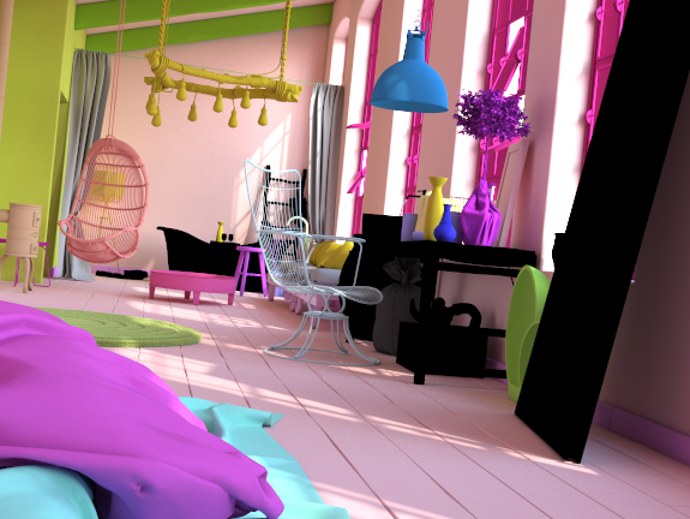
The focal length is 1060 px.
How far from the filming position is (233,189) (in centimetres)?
1503

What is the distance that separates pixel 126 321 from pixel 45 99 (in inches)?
185

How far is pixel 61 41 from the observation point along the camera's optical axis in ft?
37.4

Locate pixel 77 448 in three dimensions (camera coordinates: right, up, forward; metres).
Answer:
(-0.55, -0.39, 2.19)

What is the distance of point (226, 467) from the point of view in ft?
8.07

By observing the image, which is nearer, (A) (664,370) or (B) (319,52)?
(A) (664,370)

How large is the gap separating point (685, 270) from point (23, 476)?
10.5 feet

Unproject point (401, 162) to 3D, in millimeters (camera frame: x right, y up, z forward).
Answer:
(556, 953, 10489)

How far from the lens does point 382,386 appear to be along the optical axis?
5811 mm

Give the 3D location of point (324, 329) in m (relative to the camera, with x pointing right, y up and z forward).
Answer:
(-0.18, -0.60, 9.12)

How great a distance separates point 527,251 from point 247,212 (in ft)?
30.5

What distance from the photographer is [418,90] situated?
22.3 feet

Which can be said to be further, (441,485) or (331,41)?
(331,41)

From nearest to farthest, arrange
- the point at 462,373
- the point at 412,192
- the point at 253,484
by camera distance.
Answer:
the point at 253,484 → the point at 462,373 → the point at 412,192

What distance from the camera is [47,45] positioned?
11366 millimetres

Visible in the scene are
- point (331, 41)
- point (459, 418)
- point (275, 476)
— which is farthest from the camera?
point (331, 41)

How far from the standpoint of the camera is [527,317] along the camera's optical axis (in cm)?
591

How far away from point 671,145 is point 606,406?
127 centimetres

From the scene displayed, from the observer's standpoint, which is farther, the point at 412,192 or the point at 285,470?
the point at 412,192

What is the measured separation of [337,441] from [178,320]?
4757mm

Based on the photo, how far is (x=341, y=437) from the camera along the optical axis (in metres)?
4.15

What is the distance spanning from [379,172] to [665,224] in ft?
20.4

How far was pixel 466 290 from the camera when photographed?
24.7ft
